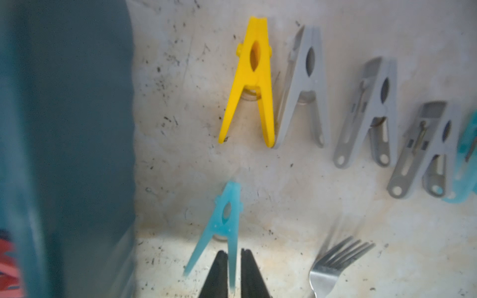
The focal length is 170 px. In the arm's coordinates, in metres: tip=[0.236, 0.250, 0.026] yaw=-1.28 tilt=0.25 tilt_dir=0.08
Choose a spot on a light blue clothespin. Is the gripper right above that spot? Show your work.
Light blue clothespin: at (221, 226)
Where the gripper would land: (235, 242)
Offset right in the picture ≈ -0.009 m
Offset up in the picture ≈ 0.009 m
Picture right, in the arm's axes = (cos(yaw), sin(yaw)) = (cos(-1.28), sin(-1.28)) = (0.287, -0.958)
Picture up, in the arm's axes = (-sin(yaw), cos(yaw)) = (0.958, 0.287)
Move = offset right × picture right + offset up × picture up = -0.009 × (0.287, -0.958) + 0.009 × (0.958, 0.287) = (0.006, 0.011) m
Goal = tip + move = (0.236, 0.250) + (0.006, 0.011) = (0.242, 0.261) m
Distance to move = √(0.006² + 0.011²) = 0.013 m
Lined up (within 0.02 m)? 0.013 < 0.02, so yes
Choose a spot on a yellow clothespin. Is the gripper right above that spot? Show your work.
Yellow clothespin: at (252, 79)
Where the gripper would land: (235, 242)
Offset right in the picture ≈ 0.007 m
Offset up in the picture ≈ 0.086 m
Picture right, in the arm's axes = (cos(yaw), sin(yaw)) = (cos(-1.28), sin(-1.28)) = (0.287, -0.958)
Picture up, in the arm's axes = (-sin(yaw), cos(yaw)) = (0.958, 0.287)
Move = offset right × picture right + offset up × picture up = 0.007 × (0.287, -0.958) + 0.086 × (0.958, 0.287) = (0.084, 0.018) m
Goal = tip + move = (0.236, 0.250) + (0.084, 0.018) = (0.320, 0.268) m
Distance to move = √(0.084² + 0.018²) = 0.086 m
Lined up (within 0.02 m)? 0.086 ≥ 0.02, so no
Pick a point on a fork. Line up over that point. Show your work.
Fork: at (328, 267)
Where the gripper would land: (235, 242)
Offset right in the picture ≈ 0.067 m
Offset up in the picture ≈ -0.030 m
Picture right, in the arm's axes = (cos(yaw), sin(yaw)) = (cos(-1.28), sin(-1.28)) = (0.287, -0.958)
Picture up, in the arm's axes = (-sin(yaw), cos(yaw)) = (0.958, 0.287)
Move = offset right × picture right + offset up × picture up = 0.067 × (0.287, -0.958) + (-0.030) × (0.958, 0.287) = (-0.010, -0.073) m
Goal = tip + move = (0.236, 0.250) + (-0.010, -0.073) = (0.226, 0.177) m
Distance to move = √((-0.010)² + (-0.073)²) = 0.074 m
Lined up before moving (within 0.02 m)? 0.074 ≥ 0.02, so no
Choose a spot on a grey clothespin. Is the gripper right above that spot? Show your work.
Grey clothespin: at (371, 115)
Where the gripper would land: (235, 242)
Offset right in the picture ≈ 0.072 m
Offset up in the picture ≈ 0.070 m
Picture right, in the arm's axes = (cos(yaw), sin(yaw)) = (cos(-1.28), sin(-1.28)) = (0.287, -0.958)
Picture up, in the arm's axes = (-sin(yaw), cos(yaw)) = (0.958, 0.287)
Move = offset right × picture right + offset up × picture up = 0.072 × (0.287, -0.958) + 0.070 × (0.958, 0.287) = (0.088, -0.049) m
Goal = tip + move = (0.236, 0.250) + (0.088, -0.049) = (0.324, 0.201) m
Distance to move = √(0.088² + (-0.049)²) = 0.101 m
Lined up (within 0.02 m)? 0.101 ≥ 0.02, so no
